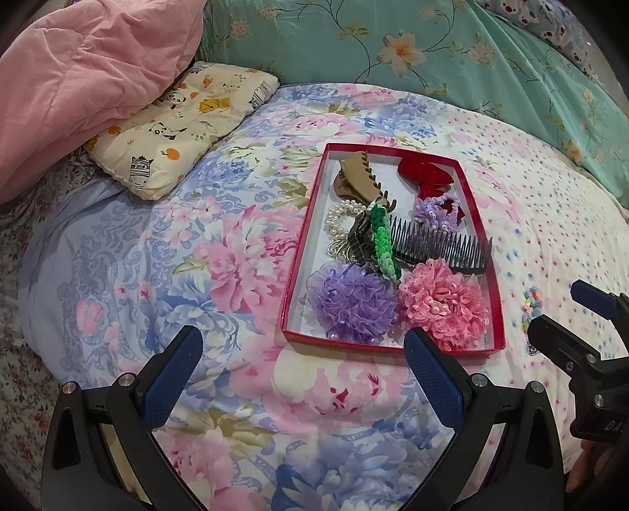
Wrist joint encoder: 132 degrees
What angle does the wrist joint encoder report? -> 132 degrees
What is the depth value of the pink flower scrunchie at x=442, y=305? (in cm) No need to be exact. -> 18 centimetres
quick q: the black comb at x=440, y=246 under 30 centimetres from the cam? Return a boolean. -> true
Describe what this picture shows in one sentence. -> A shallow box of hair accessories sits on floral bedding, with a small pillow and a pink quilt nearby and black gripper jaws in the foreground.
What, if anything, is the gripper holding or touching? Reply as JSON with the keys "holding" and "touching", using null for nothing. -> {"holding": null, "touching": null}
